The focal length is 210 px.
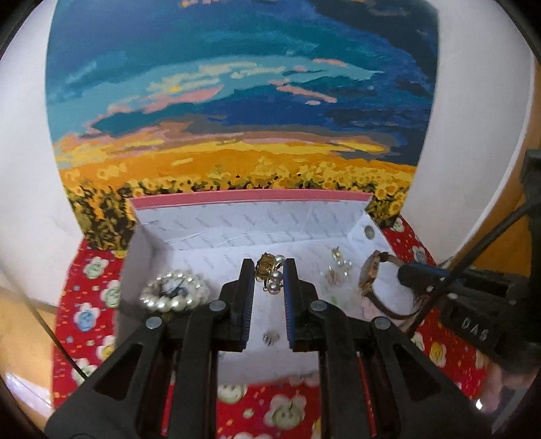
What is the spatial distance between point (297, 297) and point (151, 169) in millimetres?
183

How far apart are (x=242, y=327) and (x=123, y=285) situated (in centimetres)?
14.7

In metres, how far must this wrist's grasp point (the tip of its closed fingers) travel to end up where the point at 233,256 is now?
0.123

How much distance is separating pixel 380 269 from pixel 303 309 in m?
0.193

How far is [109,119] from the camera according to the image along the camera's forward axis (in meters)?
0.141

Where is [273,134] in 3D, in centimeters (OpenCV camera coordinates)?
(0.6, -7.9, 19.1)

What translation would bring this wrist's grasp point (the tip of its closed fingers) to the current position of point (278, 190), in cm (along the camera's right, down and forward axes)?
(1.1, -6.0, 7.5)

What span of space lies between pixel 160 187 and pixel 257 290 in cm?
15.1

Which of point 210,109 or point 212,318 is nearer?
point 212,318

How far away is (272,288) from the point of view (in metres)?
0.128

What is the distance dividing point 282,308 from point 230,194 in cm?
12.8

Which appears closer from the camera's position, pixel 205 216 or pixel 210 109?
pixel 210 109

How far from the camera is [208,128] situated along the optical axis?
17.5 centimetres

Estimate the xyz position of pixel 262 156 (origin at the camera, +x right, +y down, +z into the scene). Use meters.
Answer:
(-0.005, -0.059, 0.203)

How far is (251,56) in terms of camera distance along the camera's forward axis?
0.465ft

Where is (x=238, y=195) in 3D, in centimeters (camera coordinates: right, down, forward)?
(-2.8, -2.0, 20.2)

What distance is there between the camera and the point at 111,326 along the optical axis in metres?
0.153

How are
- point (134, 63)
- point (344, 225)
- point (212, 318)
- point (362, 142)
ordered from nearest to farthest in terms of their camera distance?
point (212, 318) → point (134, 63) → point (362, 142) → point (344, 225)

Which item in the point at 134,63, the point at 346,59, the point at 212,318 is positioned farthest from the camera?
the point at 346,59

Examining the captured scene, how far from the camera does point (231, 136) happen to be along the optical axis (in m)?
0.184

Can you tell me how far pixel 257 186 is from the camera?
22.1cm

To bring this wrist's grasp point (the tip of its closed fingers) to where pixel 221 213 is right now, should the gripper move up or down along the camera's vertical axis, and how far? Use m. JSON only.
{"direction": "up", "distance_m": 0.037}

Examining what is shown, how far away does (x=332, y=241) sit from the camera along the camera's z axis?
0.276 m

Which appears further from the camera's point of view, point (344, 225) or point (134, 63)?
point (344, 225)

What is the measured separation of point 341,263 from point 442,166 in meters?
0.341

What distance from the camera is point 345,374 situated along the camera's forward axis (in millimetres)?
44

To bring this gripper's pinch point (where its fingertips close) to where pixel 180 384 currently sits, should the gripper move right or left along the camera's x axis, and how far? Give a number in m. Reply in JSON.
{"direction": "left", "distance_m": 0.024}
